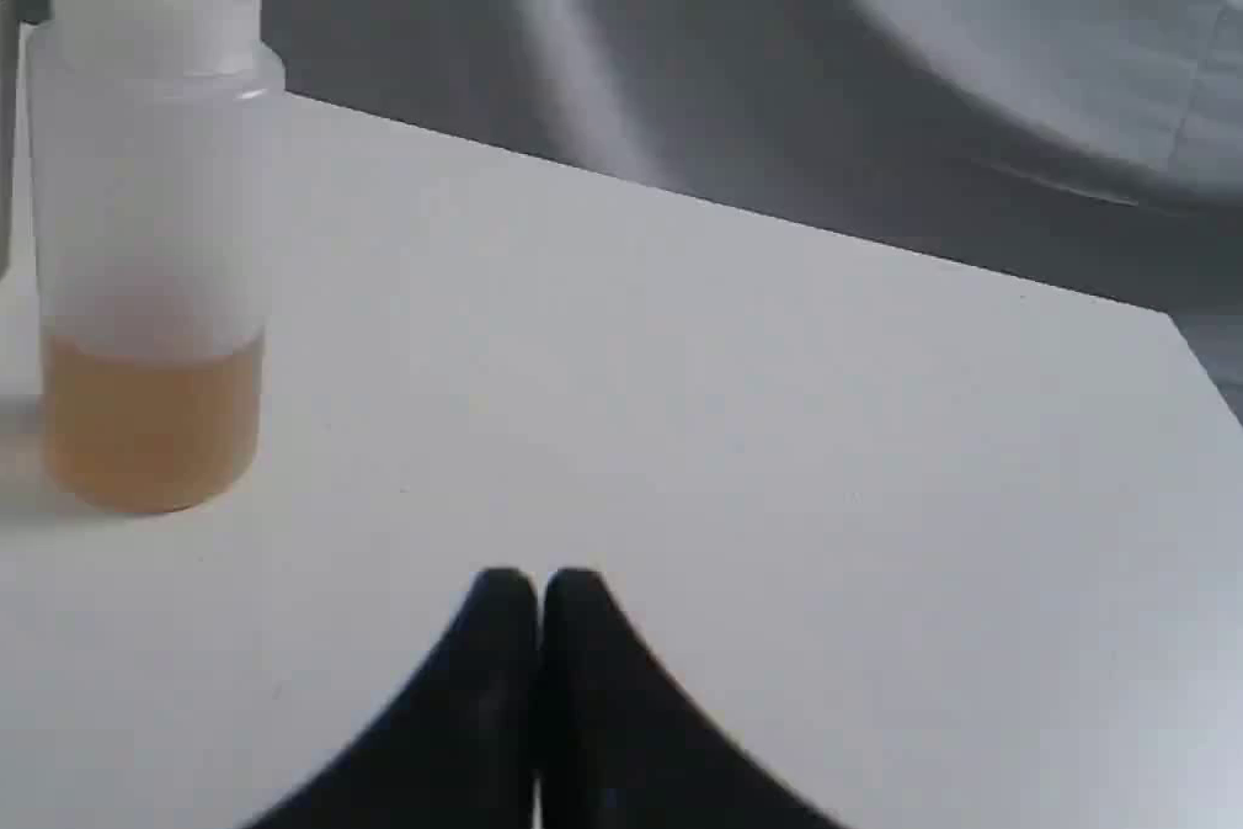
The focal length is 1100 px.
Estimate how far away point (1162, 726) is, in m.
0.405
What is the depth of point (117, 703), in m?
0.309
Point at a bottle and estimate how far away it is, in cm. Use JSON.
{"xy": [151, 266], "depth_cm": 31.9}
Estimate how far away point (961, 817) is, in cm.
34.7
